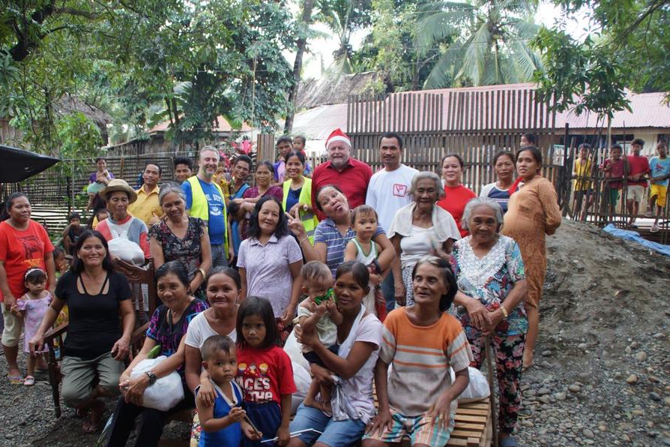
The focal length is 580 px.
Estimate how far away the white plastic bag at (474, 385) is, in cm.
364.5
